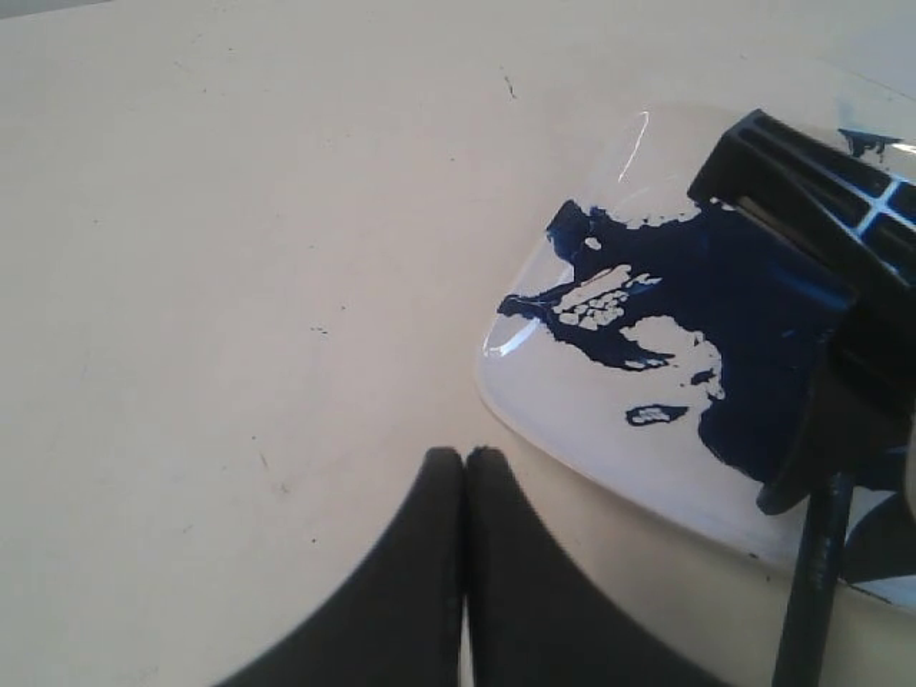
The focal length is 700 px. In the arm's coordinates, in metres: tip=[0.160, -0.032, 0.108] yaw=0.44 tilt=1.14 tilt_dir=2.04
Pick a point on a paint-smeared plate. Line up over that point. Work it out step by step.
Paint-smeared plate: at (627, 394)
Going straight down, the gripper lands: below the picture
Error right in the picture ≈ 0.059 m
Error up in the picture ≈ 0.111 m
Picture right, in the arm's axes = (cos(yaw), sin(yaw)) = (cos(0.44), sin(0.44)) = (0.905, 0.426)
Picture up, in the arm's axes = (-sin(yaw), cos(yaw)) = (-0.426, 0.905)
Move = error right * picture right + error up * picture up = 0.059 * (0.905, 0.426) + 0.111 * (-0.426, 0.905) = (0.006, 0.126) m
New position = tip + move = (0.160, -0.032) + (0.006, 0.126) = (0.166, 0.094) m
Length of the move = sqrt(0.006^2 + 0.126^2) = 0.126 m
Lined up to begin with (within 0.02 m)? 0.126 >= 0.02, so no
